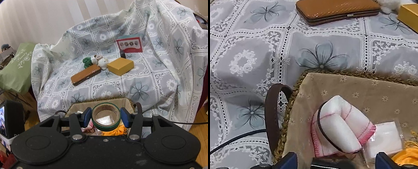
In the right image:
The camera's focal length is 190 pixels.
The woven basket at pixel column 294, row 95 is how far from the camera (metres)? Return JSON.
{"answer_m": 0.229}

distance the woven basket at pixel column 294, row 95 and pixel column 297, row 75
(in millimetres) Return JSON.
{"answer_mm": 57}

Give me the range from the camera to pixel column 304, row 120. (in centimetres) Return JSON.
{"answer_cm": 24.1}

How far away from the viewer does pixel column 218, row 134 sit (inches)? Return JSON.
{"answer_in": 12.3}

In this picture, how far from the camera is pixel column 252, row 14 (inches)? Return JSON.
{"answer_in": 13.7}

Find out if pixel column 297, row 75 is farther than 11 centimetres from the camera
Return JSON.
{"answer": true}

